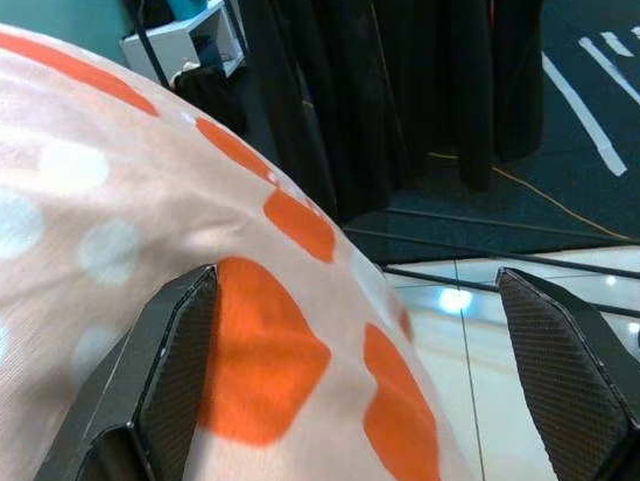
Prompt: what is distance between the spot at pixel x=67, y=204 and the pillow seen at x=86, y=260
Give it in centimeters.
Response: 1.3 centimeters

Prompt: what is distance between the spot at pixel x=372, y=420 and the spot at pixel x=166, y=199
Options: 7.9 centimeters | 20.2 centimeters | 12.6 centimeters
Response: 7.9 centimeters

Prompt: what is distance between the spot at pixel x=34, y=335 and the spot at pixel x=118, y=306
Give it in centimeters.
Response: 1.8 centimeters

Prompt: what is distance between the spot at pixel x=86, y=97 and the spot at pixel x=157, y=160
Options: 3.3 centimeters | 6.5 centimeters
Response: 3.3 centimeters

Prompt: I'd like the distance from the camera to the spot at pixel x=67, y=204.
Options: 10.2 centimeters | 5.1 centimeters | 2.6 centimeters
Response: 10.2 centimeters

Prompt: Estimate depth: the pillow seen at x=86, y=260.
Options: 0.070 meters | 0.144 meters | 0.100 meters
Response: 0.100 meters

